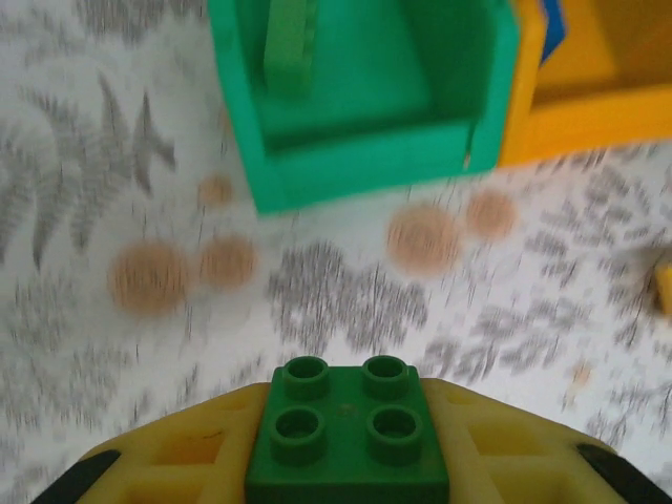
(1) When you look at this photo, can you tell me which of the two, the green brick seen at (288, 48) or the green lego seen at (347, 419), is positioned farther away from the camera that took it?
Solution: The green brick
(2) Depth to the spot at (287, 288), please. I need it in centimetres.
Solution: 21.6 cm
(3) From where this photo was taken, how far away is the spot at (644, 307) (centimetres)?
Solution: 22.8 cm
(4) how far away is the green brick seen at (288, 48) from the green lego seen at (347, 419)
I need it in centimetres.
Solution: 18.6 cm
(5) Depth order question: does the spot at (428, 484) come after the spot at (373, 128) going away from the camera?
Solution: No
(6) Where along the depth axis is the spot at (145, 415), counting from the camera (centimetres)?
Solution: 19.9 cm
